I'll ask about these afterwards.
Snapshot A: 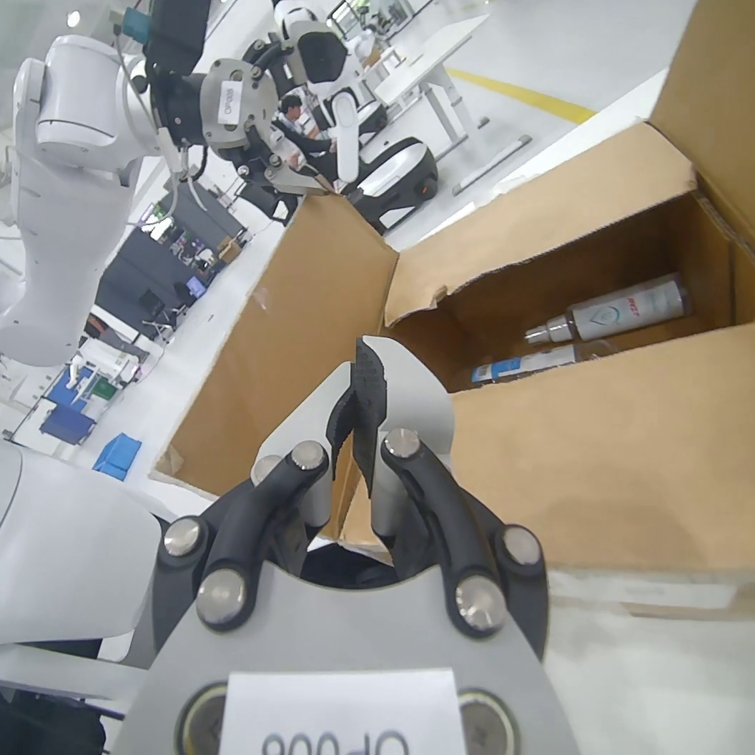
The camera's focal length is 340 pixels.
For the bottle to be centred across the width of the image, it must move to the left.
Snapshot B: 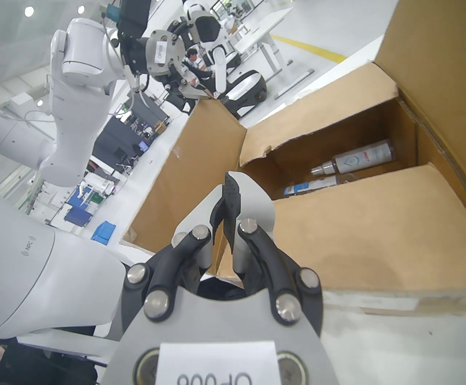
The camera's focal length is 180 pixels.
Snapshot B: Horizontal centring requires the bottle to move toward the left.
